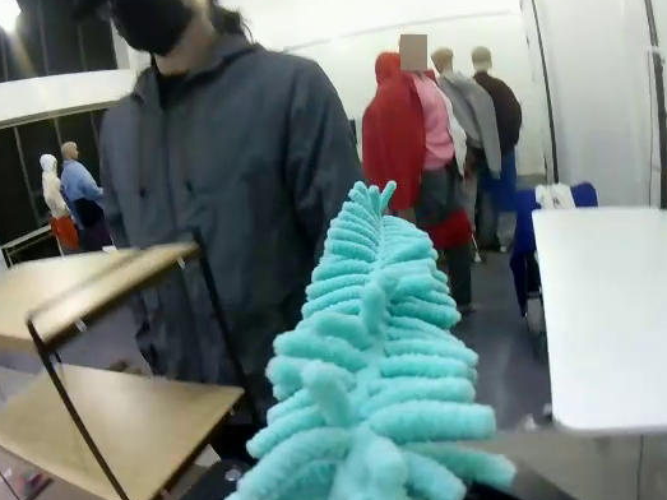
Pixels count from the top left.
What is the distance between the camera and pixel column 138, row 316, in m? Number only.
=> 0.85
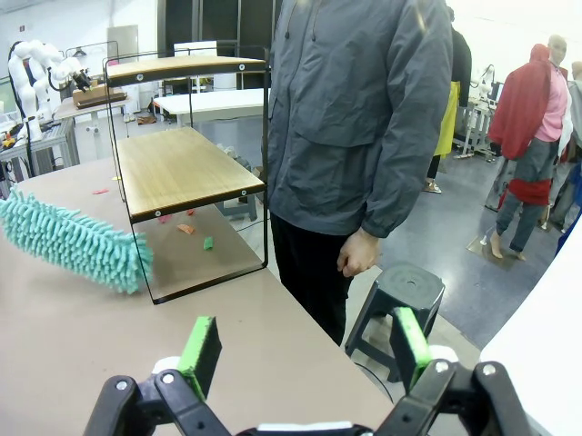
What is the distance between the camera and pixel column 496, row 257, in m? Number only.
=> 2.09
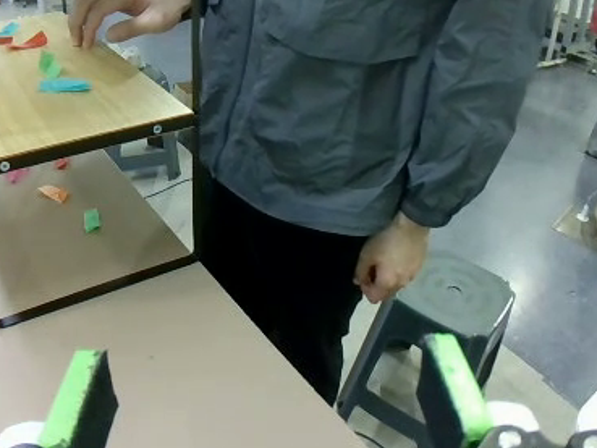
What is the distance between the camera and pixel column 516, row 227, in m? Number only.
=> 2.30
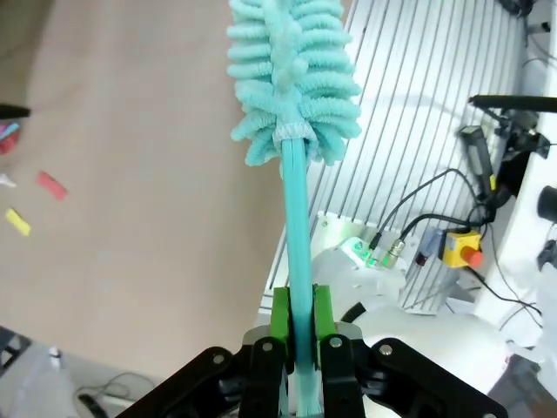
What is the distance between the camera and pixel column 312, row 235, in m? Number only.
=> 0.59
